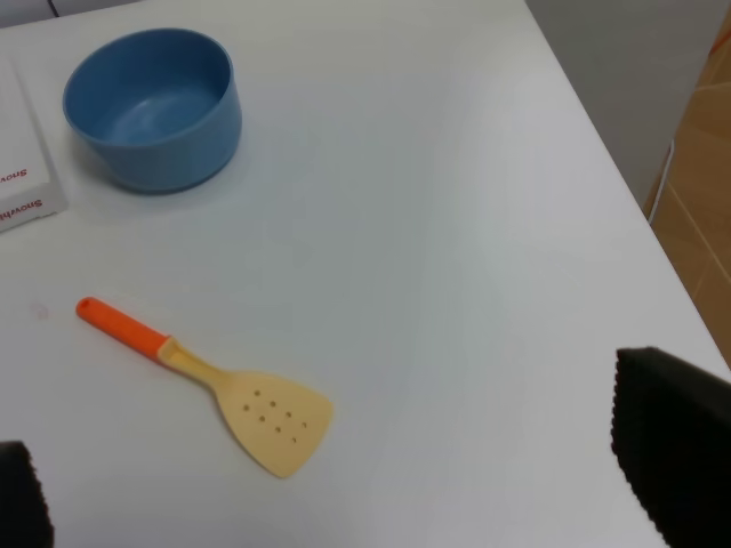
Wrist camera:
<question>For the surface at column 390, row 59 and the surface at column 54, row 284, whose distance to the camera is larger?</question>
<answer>surface at column 390, row 59</answer>
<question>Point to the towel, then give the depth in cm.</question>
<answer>Not in the image.</answer>
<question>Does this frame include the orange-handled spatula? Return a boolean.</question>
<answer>True</answer>
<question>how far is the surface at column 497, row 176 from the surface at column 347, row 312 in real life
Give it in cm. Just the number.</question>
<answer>14.8</answer>
